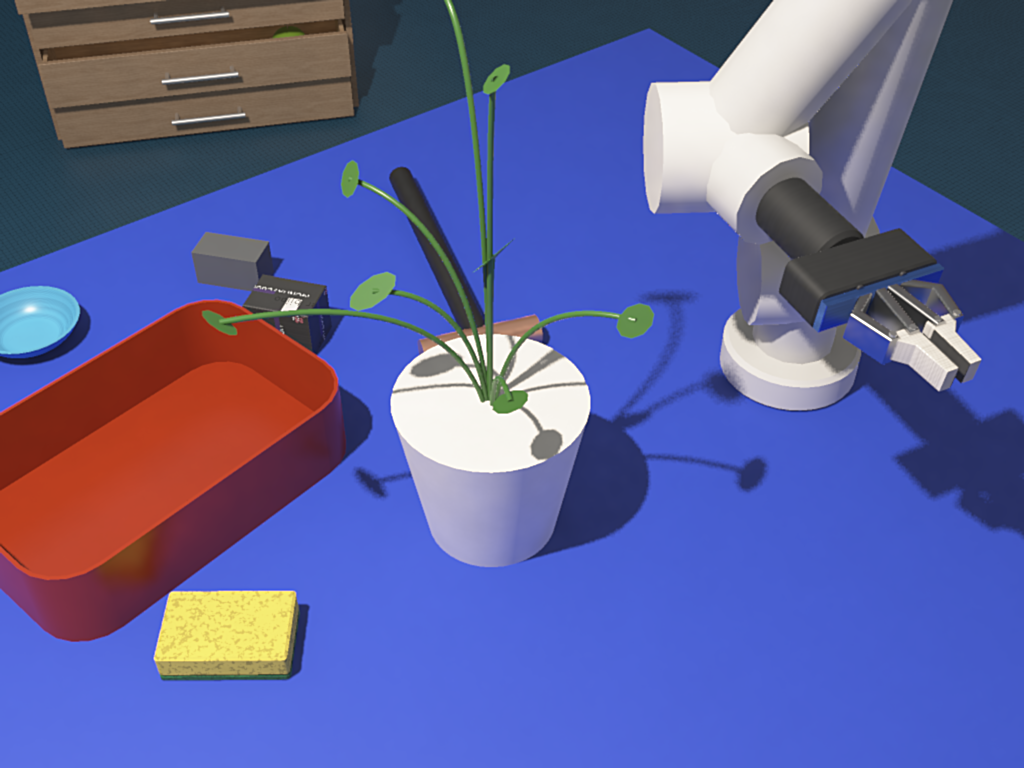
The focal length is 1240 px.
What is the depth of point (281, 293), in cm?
111.1
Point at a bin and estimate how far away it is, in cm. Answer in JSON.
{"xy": [154, 458], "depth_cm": 102.7}
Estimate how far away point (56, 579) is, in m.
0.849
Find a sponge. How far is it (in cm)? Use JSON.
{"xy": [228, 635], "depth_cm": 87.0}
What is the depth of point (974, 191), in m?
2.458
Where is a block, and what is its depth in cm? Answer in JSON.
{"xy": [231, 261], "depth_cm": 117.3}
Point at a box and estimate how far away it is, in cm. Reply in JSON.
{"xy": [292, 298], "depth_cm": 110.6}
